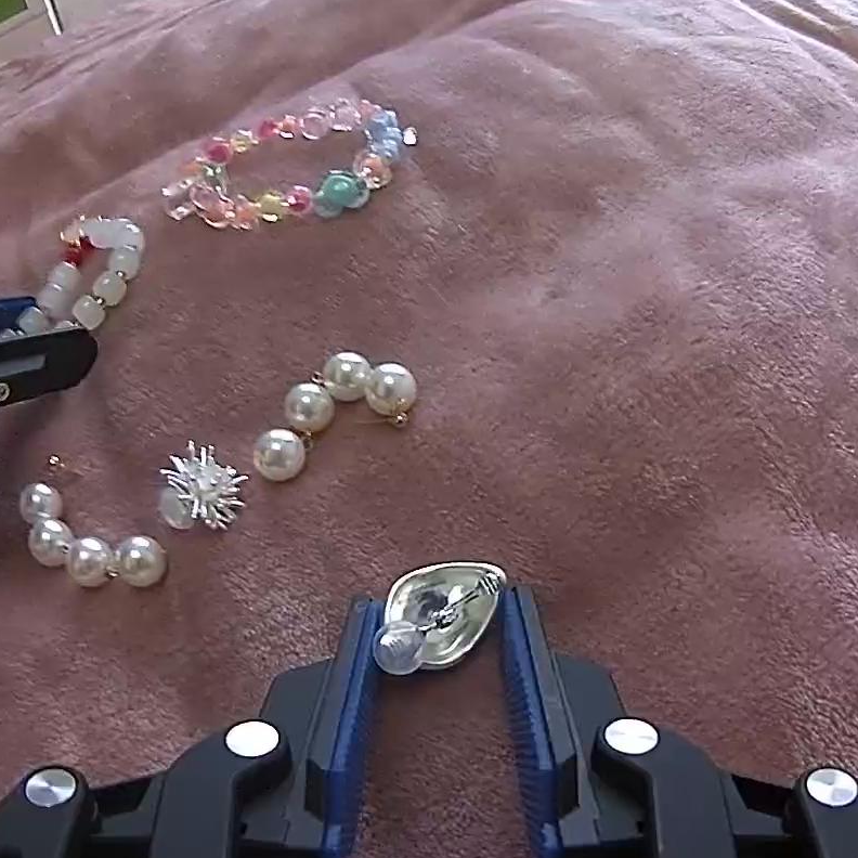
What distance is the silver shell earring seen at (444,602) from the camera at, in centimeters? The silver shell earring seen at (444,602) sits about 12.1cm away.
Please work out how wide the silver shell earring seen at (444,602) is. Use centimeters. 1.9cm wide.
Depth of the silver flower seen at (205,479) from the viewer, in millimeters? Approximately 144mm.
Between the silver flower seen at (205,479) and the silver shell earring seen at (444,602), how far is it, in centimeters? Around 6.2cm.
